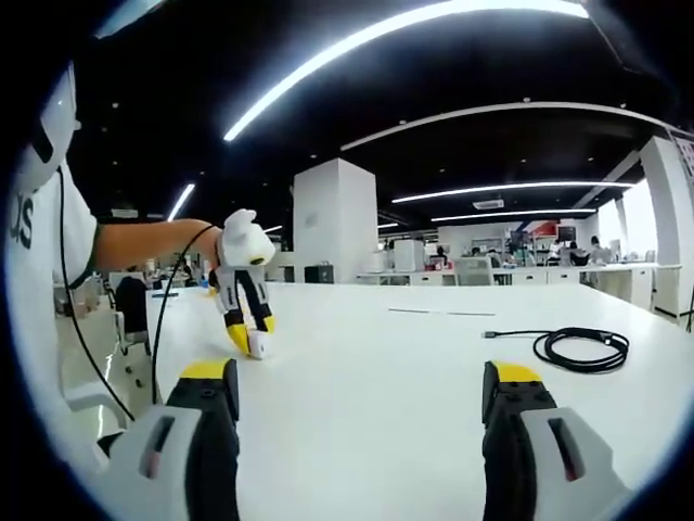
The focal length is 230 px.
As far as I can tell, pixel (306, 93) is 2.02 m from the camera.
Straight-line distance, pixel (360, 138) to pixel (296, 358): 3.38 m.
Comparing pixel (316, 211) and pixel (296, 358), the smaller distance from the camera belongs to pixel (296, 358).
Seen from the camera, pixel (282, 251) lies at a depth of 4.16 m.
Looking at pixel (539, 186) and pixel (483, 201), the one further back is pixel (483, 201).
Relative to the camera, pixel (360, 138) sits at a depth of 3.02 m.
Taking depth into account, pixel (306, 93) and pixel (483, 201) are 4.70 m apart.
Between pixel (316, 211) and pixel (539, 186), the distance is 4.91 m.
